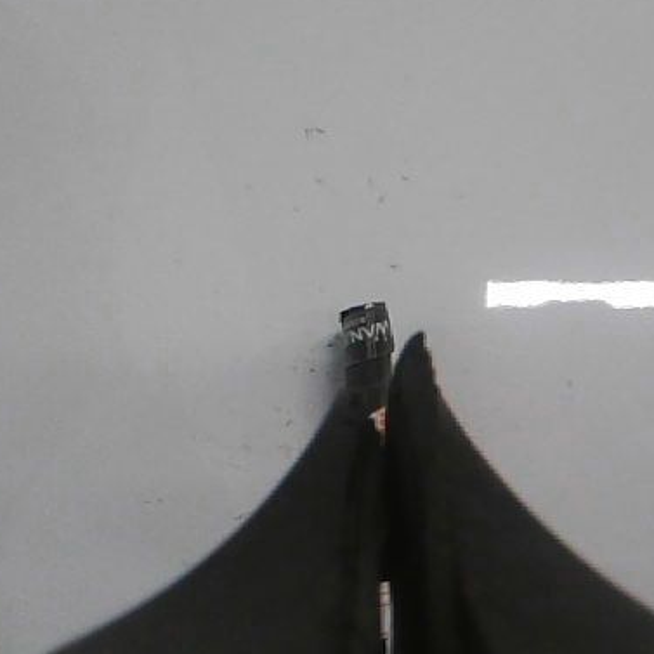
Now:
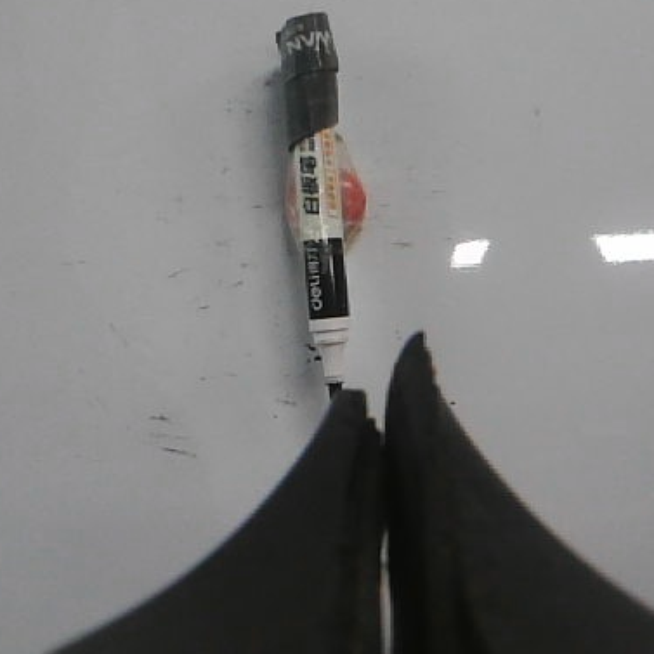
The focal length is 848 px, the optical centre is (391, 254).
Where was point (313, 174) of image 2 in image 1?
hidden
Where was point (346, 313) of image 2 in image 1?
hidden
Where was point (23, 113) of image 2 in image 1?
[114, 362]
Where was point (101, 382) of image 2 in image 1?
hidden
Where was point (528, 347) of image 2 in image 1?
hidden
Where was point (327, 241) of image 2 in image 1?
hidden
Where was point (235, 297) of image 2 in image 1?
hidden
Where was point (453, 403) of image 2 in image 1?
hidden
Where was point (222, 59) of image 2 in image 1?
[291, 322]
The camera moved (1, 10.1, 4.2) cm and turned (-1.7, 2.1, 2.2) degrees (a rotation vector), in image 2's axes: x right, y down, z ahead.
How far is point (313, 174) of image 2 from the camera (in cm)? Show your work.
Match in image 1: hidden, so can't triangulate
Estimated depth ≈ 30.0 cm
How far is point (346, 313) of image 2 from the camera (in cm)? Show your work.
Match in image 1: hidden, so can't triangulate
Estimated depth ≈ 30.2 cm
